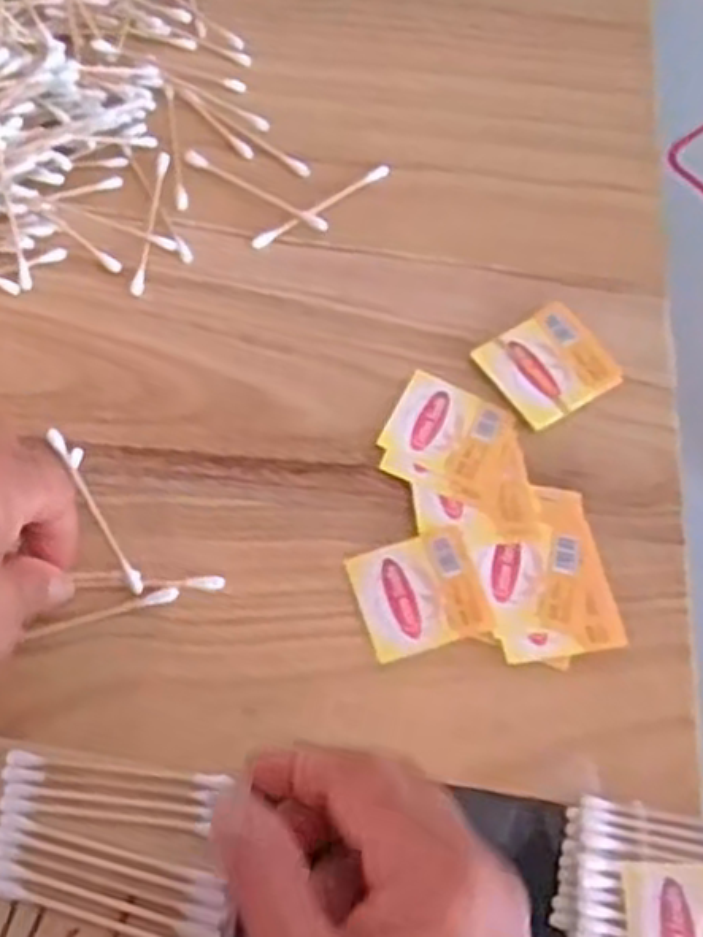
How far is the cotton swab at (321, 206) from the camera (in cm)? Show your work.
Opposite edges: (251, 247), (389, 167)
True size ≈ 6.8 cm
Apparent size = √((389 - 251)² + (247 - 167)²) = 160 px
Focal length ≈ 1080 px
Depth = focal length × true size / apparent size = 1080 × 6.8 / 160 = 45.9 cm
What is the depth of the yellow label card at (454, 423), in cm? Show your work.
Opposite edges: (380, 432), (486, 485)
True size ≈ 4.5 cm
Apparent size = √((486 - 380)² + (485 - 432)²) = 119 px
Depth = focal length × true size / apparent size = 1080 × 4.5 / 119 = 40.8 cm
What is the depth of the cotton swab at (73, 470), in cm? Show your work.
Opposite edges: (52, 427), (144, 589)
True size ≈ 6.7 cm
Apparent size = √((144 - 52)² + (589 - 427)²) = 186 px
Depth = focal length × true size / apparent size = 1080 × 6.7 / 186 = 38.9 cm
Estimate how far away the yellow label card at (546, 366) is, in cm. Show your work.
Opposite edges: (500, 394), (596, 337)
True size ≈ 4.4 cm
Apparent size = √((596 - 500)² + (394 - 337)²) = 112 px
Depth = focal length × true size / apparent size = 1080 × 4.4 / 112 = 42.4 cm
